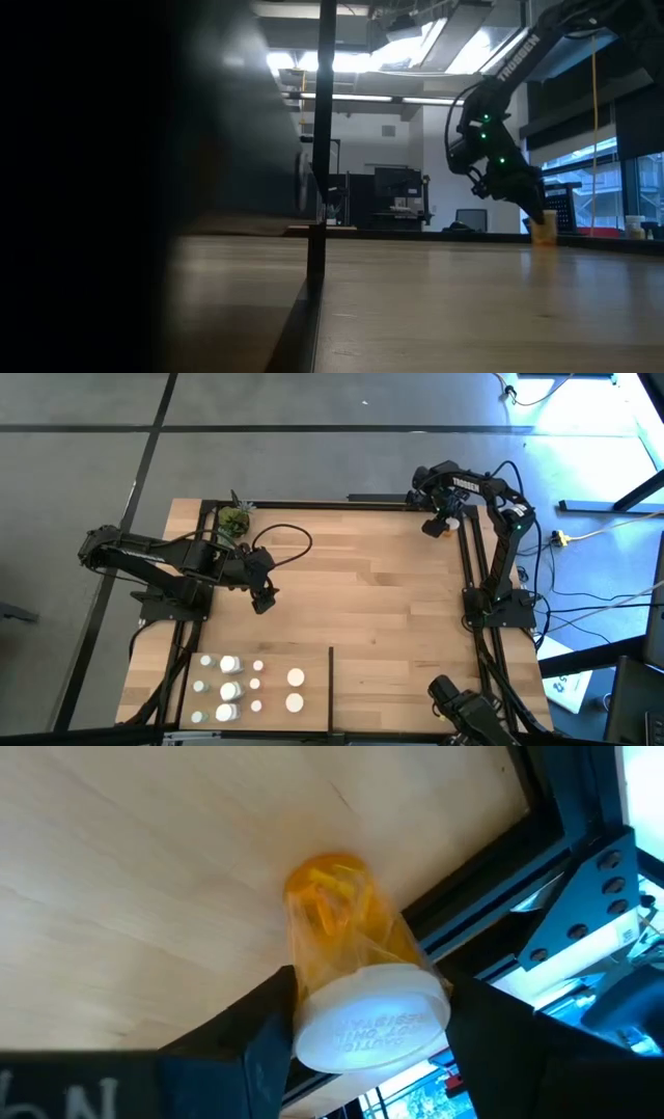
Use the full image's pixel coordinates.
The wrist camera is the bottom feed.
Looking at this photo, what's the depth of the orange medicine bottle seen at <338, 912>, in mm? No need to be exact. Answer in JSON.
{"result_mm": 105}
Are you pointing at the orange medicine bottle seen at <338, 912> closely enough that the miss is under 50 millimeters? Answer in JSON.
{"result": true}
